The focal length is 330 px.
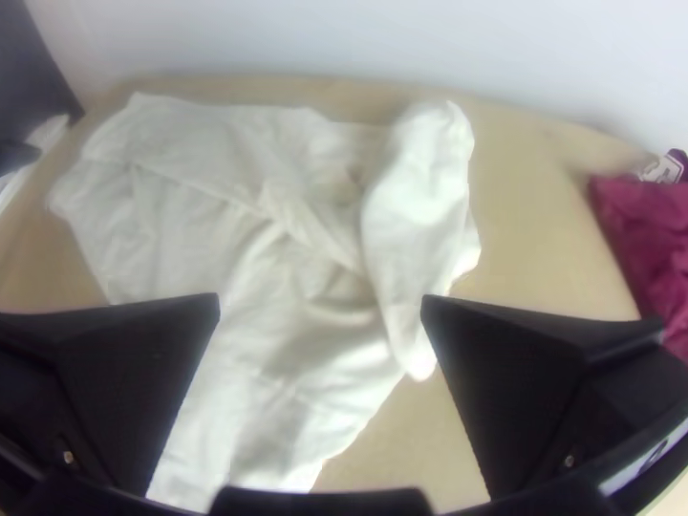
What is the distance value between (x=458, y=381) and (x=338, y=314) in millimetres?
153

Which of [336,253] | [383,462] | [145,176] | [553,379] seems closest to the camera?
[553,379]

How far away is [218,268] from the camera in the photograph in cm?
26.7

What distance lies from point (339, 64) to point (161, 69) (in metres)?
0.529

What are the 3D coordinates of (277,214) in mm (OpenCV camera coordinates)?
(-59, -38, 287)

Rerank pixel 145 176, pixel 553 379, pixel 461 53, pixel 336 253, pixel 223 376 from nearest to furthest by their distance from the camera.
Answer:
pixel 553 379 → pixel 223 376 → pixel 336 253 → pixel 145 176 → pixel 461 53

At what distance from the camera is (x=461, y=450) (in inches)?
6.90

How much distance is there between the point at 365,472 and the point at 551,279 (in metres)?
0.195

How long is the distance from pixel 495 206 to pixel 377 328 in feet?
0.503

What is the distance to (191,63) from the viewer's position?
61.3 centimetres

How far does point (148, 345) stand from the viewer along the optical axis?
65 mm

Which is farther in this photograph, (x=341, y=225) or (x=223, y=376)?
(x=341, y=225)

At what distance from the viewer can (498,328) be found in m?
0.069

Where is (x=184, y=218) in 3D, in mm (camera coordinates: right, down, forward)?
(-159, -37, 300)

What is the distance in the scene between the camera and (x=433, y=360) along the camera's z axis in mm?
205

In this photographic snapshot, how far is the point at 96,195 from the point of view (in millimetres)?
353

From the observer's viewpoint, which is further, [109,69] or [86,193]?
[109,69]

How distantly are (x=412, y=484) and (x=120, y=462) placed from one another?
0.178 meters

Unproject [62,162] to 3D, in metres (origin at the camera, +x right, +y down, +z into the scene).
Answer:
(-0.544, -0.166, 0.441)

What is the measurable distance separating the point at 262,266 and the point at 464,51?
42.3cm

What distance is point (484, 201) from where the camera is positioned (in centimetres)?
27.1

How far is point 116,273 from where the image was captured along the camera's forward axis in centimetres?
28.0

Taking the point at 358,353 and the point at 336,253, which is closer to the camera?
the point at 358,353
